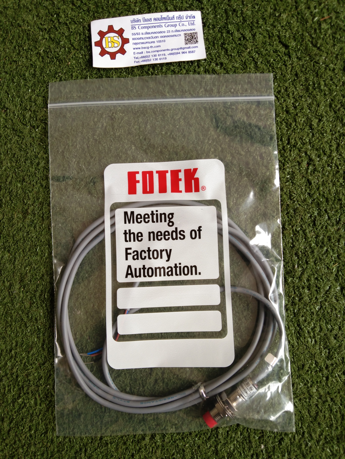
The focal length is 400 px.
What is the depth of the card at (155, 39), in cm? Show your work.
Opposite edges: (91, 45), (203, 33)
True size ~ 8.5 cm
Apparent size = sqrt((203 - 91)**2 + (45 - 33)**2) = 113 px
Distance from the camera = focal length * true size / apparent size = 400 * 8.5 / 113 = 30.1 cm
